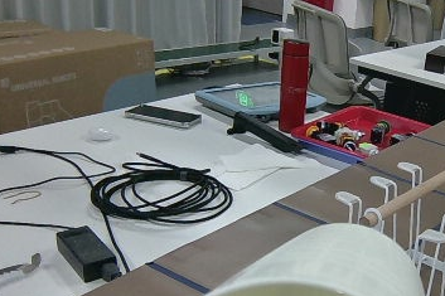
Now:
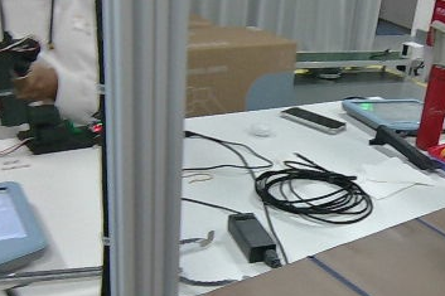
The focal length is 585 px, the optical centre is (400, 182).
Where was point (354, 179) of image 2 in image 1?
[208, 172]
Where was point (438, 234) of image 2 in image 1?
[296, 215]
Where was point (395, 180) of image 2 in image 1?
[256, 168]
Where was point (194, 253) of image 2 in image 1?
[16, 283]
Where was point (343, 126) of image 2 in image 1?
[198, 118]
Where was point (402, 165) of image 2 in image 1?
[264, 151]
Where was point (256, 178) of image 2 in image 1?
[93, 187]
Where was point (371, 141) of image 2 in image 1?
[229, 131]
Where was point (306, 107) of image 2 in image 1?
[156, 104]
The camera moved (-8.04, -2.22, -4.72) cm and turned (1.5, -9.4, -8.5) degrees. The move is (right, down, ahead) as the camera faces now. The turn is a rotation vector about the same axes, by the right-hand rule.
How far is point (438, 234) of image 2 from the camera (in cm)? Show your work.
Same point in image 1: (296, 215)
Lens distortion: small
With the camera's turn undone = (296, 215) rotated by (-1.5, 9.4, 8.5) degrees = (388, 221)
Disparity in x = 388 - 438 = -50 px
Pixels from centre = 388 - 400 = -12 px
Depth = (focal length * move right - pixels from centre * move ahead) / disparity = (585 * (-8.04) - (-12) * (-4.72)) / (-50) = (-4703.4 - 56.64) / (-50) = -4760.04 / (-50) = 95.2 cm
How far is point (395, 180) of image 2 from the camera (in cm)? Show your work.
Same point in image 1: (256, 168)
Lens distortion: small
With the camera's turn undone = (256, 168) rotated by (-1.5, 9.4, 8.5) degrees = (357, 170)
Disparity in x = 357 - 395 = -38 px
Pixels from centre = 357 - 400 = -43 px
Depth = (focal length * move right - pixels from centre * move ahead) / disparity = (585 * (-8.04) - (-43) * (-4.72)) / (-38) = (-4703.4 - 202.96) / (-38) = -4906.36 / (-38) = 129.1 cm
